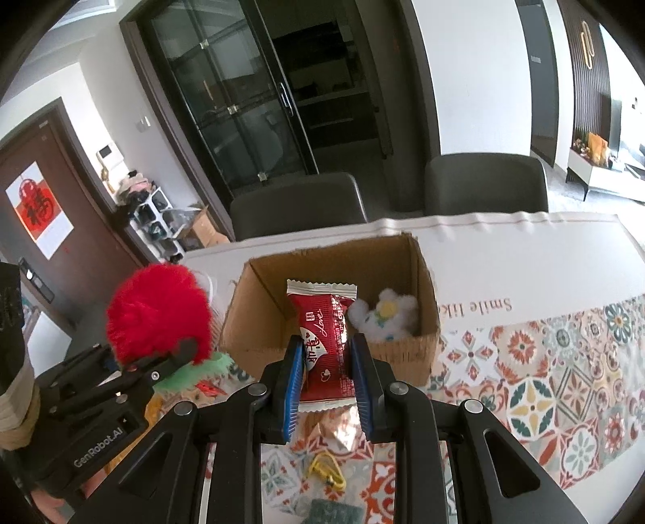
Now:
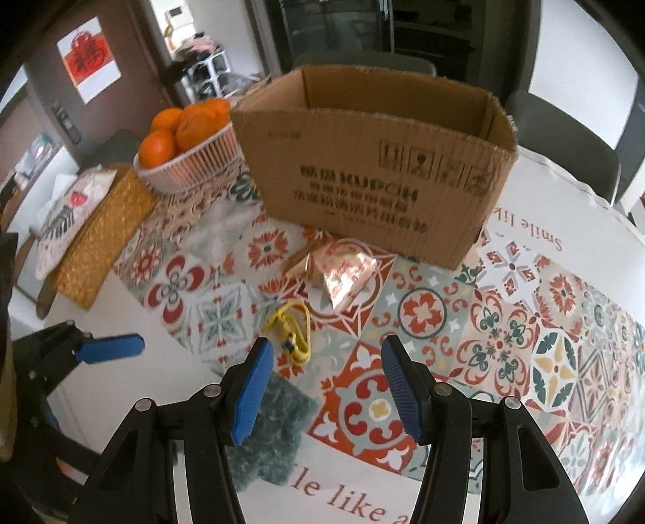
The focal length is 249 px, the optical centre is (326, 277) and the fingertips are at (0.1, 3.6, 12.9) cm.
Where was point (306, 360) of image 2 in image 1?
[344, 486]
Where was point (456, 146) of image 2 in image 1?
[394, 348]
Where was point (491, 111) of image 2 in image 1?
[415, 255]
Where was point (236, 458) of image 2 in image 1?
out of view
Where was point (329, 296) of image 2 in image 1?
[342, 444]
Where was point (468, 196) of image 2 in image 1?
[413, 362]
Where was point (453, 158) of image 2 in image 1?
[394, 353]
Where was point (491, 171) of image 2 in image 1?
[423, 349]
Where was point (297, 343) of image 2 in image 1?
[334, 479]
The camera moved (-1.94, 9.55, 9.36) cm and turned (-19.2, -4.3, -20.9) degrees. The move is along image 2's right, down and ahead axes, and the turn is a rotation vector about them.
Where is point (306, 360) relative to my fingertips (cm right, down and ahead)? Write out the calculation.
In image 1: (344, 486)
Lens distortion: too large to triangulate
Depth by eye ≈ 21.5 cm
Right of the camera ≈ -1.8 cm
Down from the camera ≈ 7.4 cm
From the fingertips = (right, down, depth) − fingertips = (-1.8, 7.4, 21.5) − (0.1, 3.6, 12.9) = (-1.9, 3.8, 8.6) cm
Between the fingers? no
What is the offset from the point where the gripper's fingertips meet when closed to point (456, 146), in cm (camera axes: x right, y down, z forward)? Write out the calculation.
In image 1: (394, 348)
Lens distortion: too large to triangulate
Depth by eye ≈ 12.5 cm
Right of the camera ≈ 8.2 cm
Down from the camera ≈ -8.2 cm
From the fingertips = (right, down, depth) − fingertips = (8.2, -8.2, 12.5) − (0.1, 3.6, 12.9) = (8.1, -11.8, -0.4) cm
Between the fingers? no
